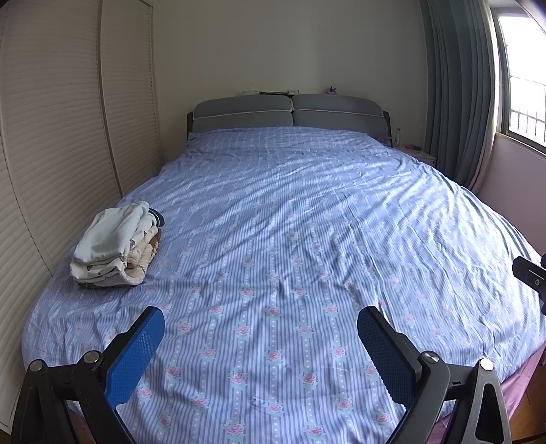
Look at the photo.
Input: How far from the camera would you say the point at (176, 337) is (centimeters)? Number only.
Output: 33.6
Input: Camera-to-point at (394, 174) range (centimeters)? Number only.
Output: 102.9
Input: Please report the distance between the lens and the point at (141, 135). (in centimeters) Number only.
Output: 183.9
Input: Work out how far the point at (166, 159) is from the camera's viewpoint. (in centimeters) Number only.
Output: 237.5
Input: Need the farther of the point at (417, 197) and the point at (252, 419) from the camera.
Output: point at (417, 197)
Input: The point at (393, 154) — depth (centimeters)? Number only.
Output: 150.9
